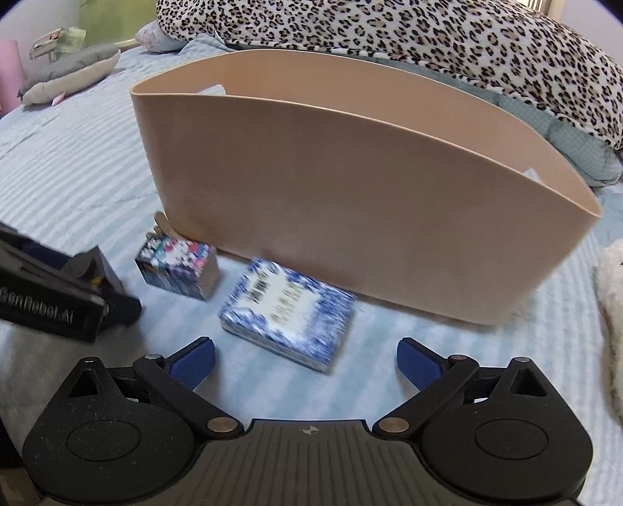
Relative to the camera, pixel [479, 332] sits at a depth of 18 cm.
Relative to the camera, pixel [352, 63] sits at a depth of 23 cm.
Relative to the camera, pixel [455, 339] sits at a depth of 18 cm.
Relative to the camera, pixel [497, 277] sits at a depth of 14 cm.
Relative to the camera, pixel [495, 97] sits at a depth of 48 cm.
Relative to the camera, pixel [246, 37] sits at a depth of 58 cm.
